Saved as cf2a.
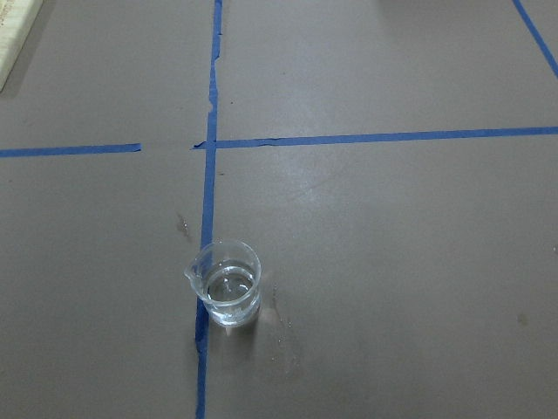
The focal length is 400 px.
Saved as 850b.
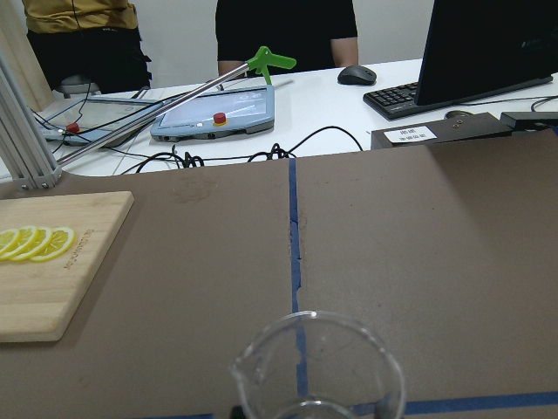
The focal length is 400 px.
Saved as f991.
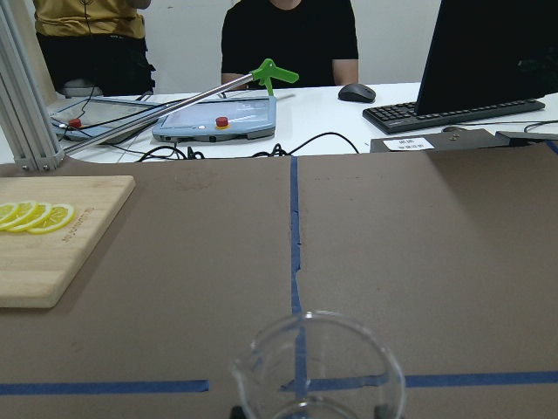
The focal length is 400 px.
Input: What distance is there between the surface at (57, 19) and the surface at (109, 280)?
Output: approximately 1463 millimetres
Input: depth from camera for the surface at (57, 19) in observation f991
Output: approximately 1486 millimetres
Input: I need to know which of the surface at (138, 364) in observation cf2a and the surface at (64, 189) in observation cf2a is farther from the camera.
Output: the surface at (64, 189) in observation cf2a
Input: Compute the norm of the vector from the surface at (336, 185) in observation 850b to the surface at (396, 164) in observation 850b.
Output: approximately 101 millimetres
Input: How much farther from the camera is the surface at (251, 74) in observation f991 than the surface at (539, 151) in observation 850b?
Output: 523 millimetres
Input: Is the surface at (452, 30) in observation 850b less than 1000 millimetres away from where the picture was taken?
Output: yes
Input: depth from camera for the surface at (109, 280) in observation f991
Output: approximately 424 millimetres
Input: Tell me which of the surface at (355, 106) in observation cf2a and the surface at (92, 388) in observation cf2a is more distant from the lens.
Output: the surface at (355, 106) in observation cf2a
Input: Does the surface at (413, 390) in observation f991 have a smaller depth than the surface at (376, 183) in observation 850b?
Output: yes
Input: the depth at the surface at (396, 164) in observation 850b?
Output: approximately 590 millimetres
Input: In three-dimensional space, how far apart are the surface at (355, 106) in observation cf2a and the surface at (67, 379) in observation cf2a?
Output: approximately 368 millimetres
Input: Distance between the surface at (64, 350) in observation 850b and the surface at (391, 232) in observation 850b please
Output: approximately 368 millimetres
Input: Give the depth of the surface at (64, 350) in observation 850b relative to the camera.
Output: approximately 391 millimetres
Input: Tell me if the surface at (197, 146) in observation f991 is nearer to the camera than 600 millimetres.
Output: no
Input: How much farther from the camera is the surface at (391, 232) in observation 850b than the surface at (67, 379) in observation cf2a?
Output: 175 millimetres
